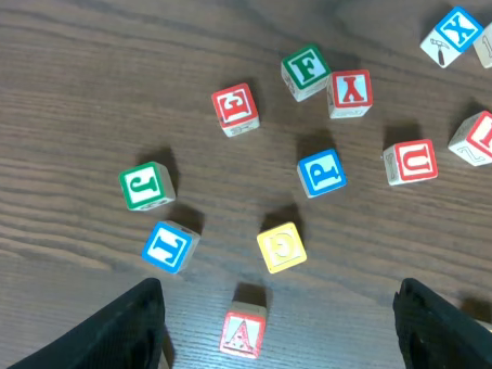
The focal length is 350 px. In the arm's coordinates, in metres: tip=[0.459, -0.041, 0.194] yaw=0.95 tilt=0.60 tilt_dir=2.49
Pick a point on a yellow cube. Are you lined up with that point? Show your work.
Yellow cube: pixel (280, 242)
Where the gripper would land if lowered vertically: (270, 252)
Offset right in the picture: about 0.008 m
Offset up in the picture: about 0.007 m
Picture right, in the arm's axes = (cos(yaw), sin(yaw)) = (cos(0.95), sin(0.95)) = (0.582, 0.813)
Picture up, in the arm's axes = (-sin(yaw), cos(yaw)) = (-0.813, 0.582)
Move = offset right * picture right + offset up * picture up = 0.008 * (0.582, 0.813) + 0.007 * (-0.813, 0.582) = (-0.001, 0.011) m
Goal = tip + move = (0.459, -0.041) + (-0.001, 0.011) = (0.458, -0.030) m
Distance to move = sqrt((-0.001)^2 + 0.011^2) = 0.011 m
Lined up (within 0.02 m)? 0.011 < 0.02, so yes
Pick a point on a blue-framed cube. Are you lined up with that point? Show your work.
Blue-framed cube: pixel (321, 169)
Where the gripper would land if lowered vertically: (270, 252)
Offset right in the picture: about 0.039 m
Offset up in the picture: about 0.062 m
Picture right, in the arm's axes = (cos(yaw), sin(yaw)) = (cos(0.95), sin(0.95)) = (0.582, 0.813)
Picture up, in the arm's axes = (-sin(yaw), cos(yaw)) = (-0.813, 0.582)
Move = offset right * picture right + offset up * picture up = 0.039 * (0.582, 0.813) + 0.062 * (-0.813, 0.582) = (-0.028, 0.068) m
Goal = tip + move = (0.459, -0.041) + (-0.028, 0.068) = (0.431, 0.027) m
Distance to move = sqrt((-0.028)^2 + 0.068^2) = 0.074 m
Lined up (within 0.02 m)? 0.074 >= 0.02, so no
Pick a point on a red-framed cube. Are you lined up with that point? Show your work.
Red-framed cube: pixel (234, 103)
Where the gripper would land if lowered vertically: (270, 252)
Offset right in the picture: about -0.028 m
Offset up in the picture: about 0.114 m
Picture right, in the arm's axes = (cos(yaw), sin(yaw)) = (cos(0.95), sin(0.95)) = (0.582, 0.813)
Picture up, in the arm's axes = (-sin(yaw), cos(yaw)) = (-0.813, 0.582)
Move = offset right * picture right + offset up * picture up = -0.028 * (0.582, 0.813) + 0.114 * (-0.813, 0.582) = (-0.109, 0.044) m
Goal = tip + move = (0.459, -0.041) + (-0.109, 0.044) = (0.350, 0.003) m
Distance to move = sqrt((-0.109)^2 + 0.044^2) = 0.118 m
Lined up (within 0.02 m)? 0.118 >= 0.02, so no
